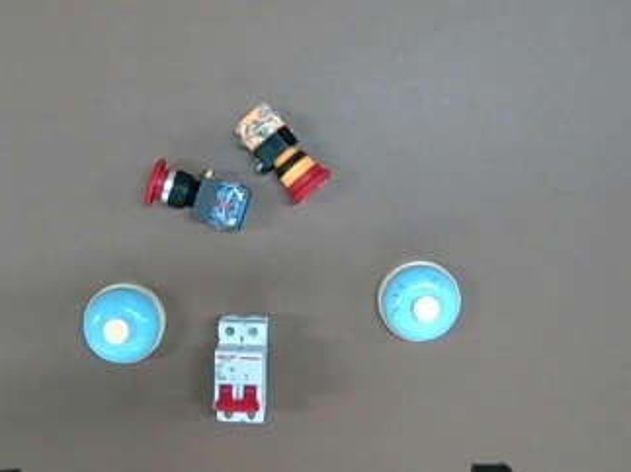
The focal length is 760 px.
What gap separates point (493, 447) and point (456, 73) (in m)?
0.303

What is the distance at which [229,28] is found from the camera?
58.9cm

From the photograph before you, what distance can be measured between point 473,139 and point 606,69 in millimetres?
118

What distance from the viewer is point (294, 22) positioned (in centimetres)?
58.9

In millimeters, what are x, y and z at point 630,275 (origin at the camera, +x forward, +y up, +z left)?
(609, -32, -251)

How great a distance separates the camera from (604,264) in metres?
0.608

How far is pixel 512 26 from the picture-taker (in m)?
0.590

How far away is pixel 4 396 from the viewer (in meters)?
0.616

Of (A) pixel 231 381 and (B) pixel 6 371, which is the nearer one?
(A) pixel 231 381

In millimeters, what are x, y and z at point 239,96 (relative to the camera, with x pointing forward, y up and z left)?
(594, 111, 60)

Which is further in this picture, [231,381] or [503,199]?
[503,199]

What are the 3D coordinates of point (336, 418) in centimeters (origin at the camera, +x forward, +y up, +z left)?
(61.9, -14.7, -1.7)

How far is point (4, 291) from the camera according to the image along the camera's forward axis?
60.8 centimetres

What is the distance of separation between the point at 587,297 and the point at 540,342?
0.170ft

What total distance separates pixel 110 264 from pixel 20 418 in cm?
14.9

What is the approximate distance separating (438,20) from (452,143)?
0.097 m

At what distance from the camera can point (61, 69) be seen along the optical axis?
59.2cm

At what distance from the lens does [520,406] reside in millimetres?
619

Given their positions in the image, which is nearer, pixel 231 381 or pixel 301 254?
pixel 231 381

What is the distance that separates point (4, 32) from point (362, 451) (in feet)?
1.454

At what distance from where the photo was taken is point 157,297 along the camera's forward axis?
608 millimetres
